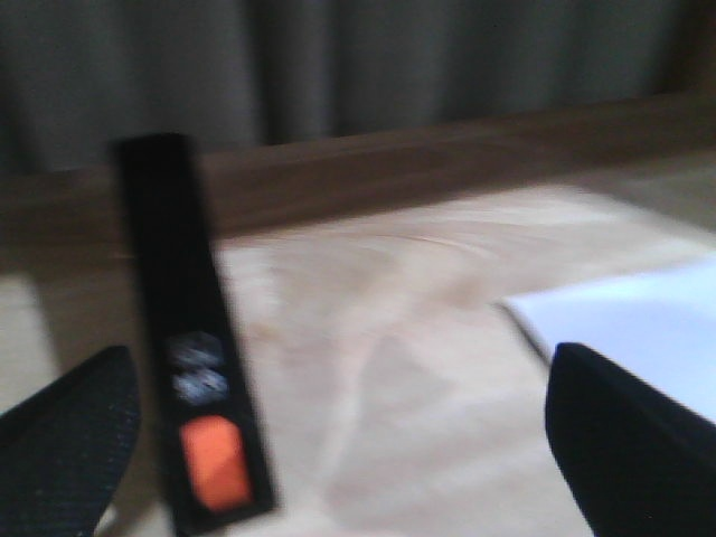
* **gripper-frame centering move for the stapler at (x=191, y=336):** 5.4 cm to the left, then 3.2 cm down.
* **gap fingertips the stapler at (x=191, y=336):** 9.6 cm.
